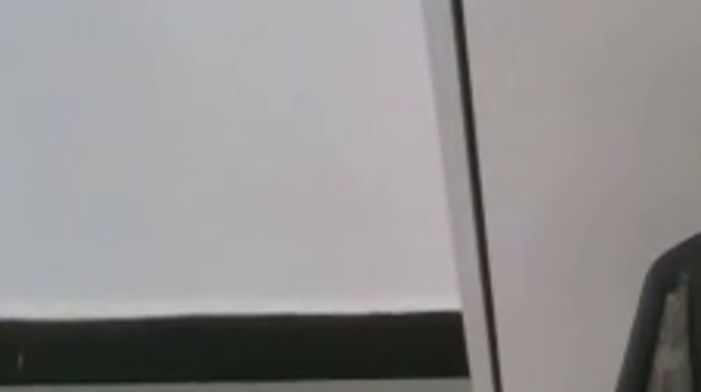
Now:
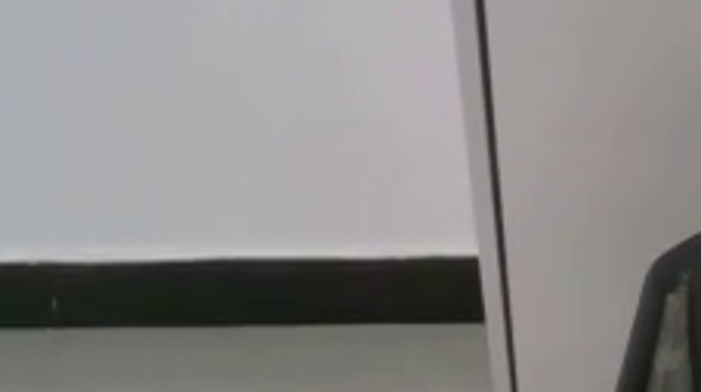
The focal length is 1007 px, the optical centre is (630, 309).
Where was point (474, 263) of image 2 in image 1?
[458, 316]
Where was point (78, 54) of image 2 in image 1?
[37, 104]
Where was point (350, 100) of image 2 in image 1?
[331, 151]
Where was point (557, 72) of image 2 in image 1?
[543, 171]
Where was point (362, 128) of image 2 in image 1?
[345, 180]
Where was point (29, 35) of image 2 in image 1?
out of view
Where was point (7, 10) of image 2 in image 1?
out of view
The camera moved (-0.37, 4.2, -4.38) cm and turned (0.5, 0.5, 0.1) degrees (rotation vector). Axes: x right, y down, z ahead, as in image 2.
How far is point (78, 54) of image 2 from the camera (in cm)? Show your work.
Same point in image 1: (37, 104)
Lens distortion: small
With the camera's turn undone = (37, 104) rotated by (-0.5, -0.5, -0.1) degrees = (26, 113)
Parallax in y = 113 - 54 = 59 px
Pixels from centre = 113 - 309 = -196 px
Depth = (focal length · move down - pixels from centre · move ahead) / parallax = (1007 · 4.2 - (-196) · (-4.38)) / 59 = (4229.4 - 858.48) / 59 = 3370.92 / 59 = 57.1 cm
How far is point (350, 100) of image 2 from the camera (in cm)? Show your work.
Same point in image 1: (331, 151)
Lens distortion: small
With the camera's turn undone = (331, 151) rotated by (-0.5, -0.5, -0.1) degrees = (322, 160)
Parallax in y = 160 - 100 = 60 px
Pixels from centre = 160 - 309 = -149 px
Depth = (focal length · move down - pixels from centre · move ahead) / parallax = (1007 · 4.2 - (-149) · (-4.38)) / 60 = (4229.4 - 652.62) / 60 = 3576.78 / 60 = 59.6 cm
